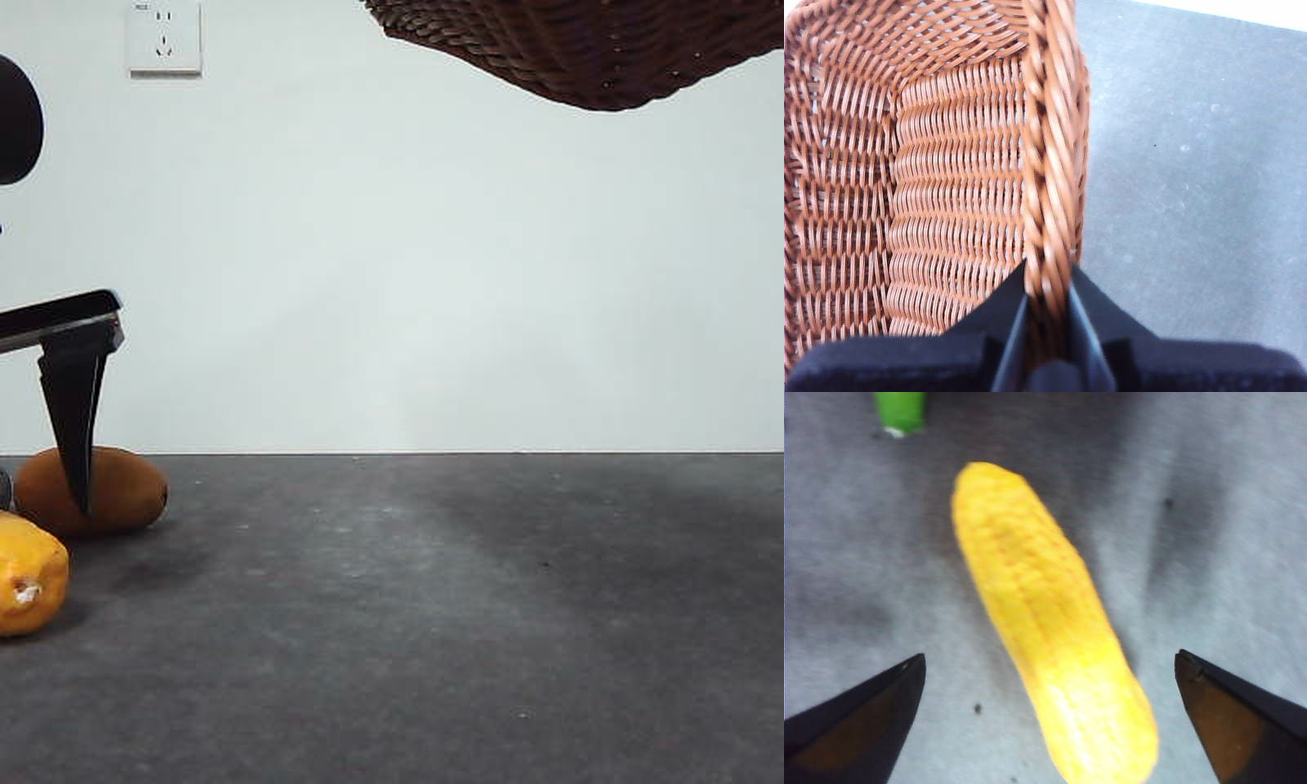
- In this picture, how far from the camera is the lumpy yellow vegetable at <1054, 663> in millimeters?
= 122
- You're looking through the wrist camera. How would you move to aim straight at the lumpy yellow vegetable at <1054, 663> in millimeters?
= right by 1, then up by 6
